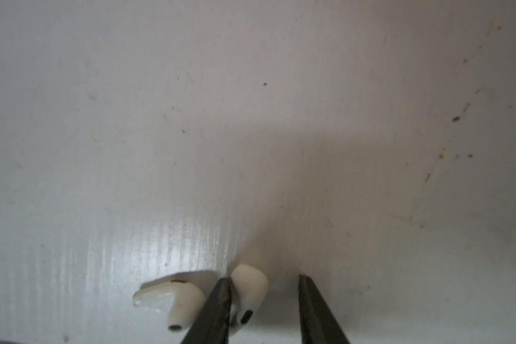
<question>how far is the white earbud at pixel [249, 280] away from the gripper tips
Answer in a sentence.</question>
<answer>It measures 0.7 centimetres.</answer>
